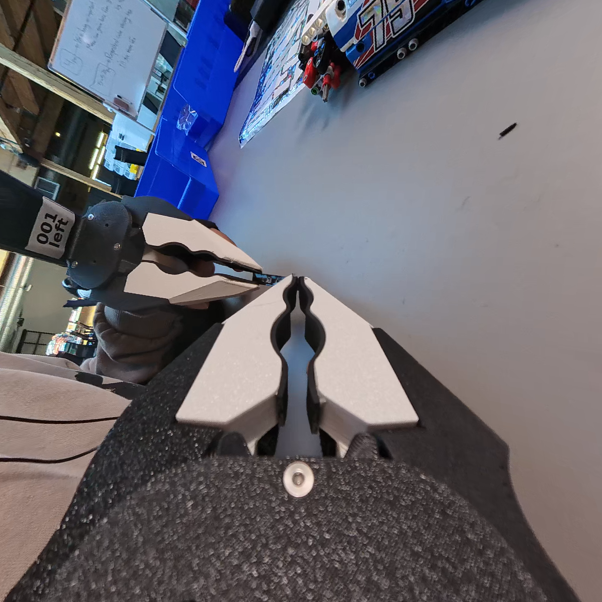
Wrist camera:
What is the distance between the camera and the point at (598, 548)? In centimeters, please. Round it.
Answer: Roughly 7 centimeters.
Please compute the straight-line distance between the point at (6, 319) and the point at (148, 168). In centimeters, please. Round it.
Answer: Roughly 686 centimeters.
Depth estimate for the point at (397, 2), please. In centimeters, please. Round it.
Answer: Roughly 15 centimeters.
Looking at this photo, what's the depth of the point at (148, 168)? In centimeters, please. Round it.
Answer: Roughly 60 centimeters.
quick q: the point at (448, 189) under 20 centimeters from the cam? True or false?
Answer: True.
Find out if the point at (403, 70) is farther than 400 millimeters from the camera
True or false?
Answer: False.
